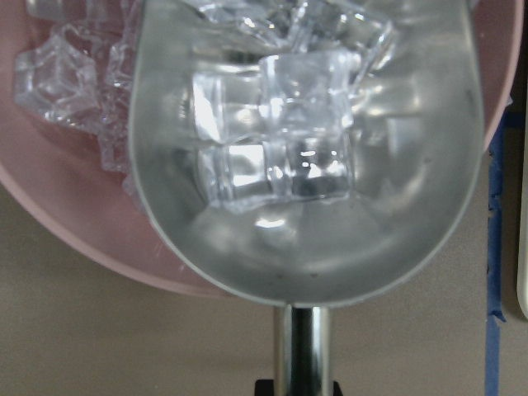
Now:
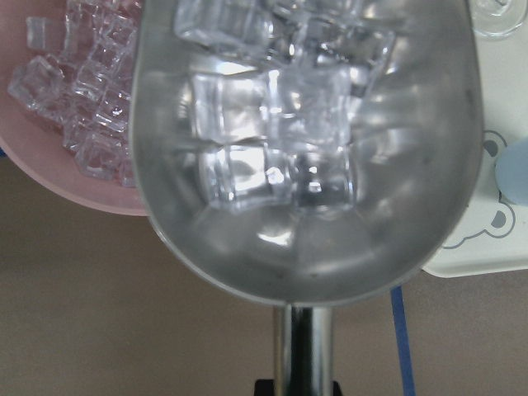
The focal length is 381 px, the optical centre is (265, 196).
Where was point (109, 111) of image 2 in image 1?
hidden
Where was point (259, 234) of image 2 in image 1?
moved
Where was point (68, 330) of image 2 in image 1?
[83, 366]
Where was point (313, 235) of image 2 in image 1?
moved
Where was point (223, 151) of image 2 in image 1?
moved
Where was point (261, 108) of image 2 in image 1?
moved
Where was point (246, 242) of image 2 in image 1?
moved
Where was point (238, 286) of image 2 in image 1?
on the gripper
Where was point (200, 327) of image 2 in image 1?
[251, 373]
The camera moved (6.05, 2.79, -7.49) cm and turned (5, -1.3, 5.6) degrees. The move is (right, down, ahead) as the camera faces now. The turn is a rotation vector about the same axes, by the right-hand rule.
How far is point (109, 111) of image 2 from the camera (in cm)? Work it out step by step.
Same point in image 1: hidden, so can't triangulate
Estimated depth ≈ 24.3 cm
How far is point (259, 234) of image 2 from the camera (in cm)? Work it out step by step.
Same point in image 1: it moved, so can't triangulate
Estimated depth ≈ 11.8 cm
